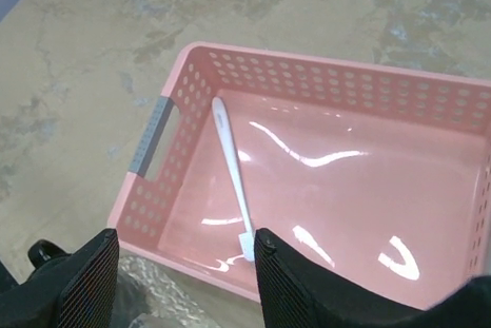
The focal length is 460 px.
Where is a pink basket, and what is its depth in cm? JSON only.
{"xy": [381, 149], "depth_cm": 42.9}
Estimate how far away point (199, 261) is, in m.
0.448
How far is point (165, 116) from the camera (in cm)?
44.1
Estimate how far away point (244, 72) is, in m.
0.466
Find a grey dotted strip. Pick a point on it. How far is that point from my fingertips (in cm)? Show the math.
Where the fingertips would meet: pixel (186, 233), depth ≈ 14.6 cm
Grey dotted strip: pixel (161, 110), depth ≈ 43.7 cm
Forward = object depth - fingertip depth = 43.7 - 14.6 = 29.1 cm
Right of the fingertips ≈ -2.8 cm
Down from the fingertips ≈ -4.6 cm
Distance = √(forward² + right² + down²) = √(29.1² + (-2.8)² + (-4.6)²) = 29.6 cm
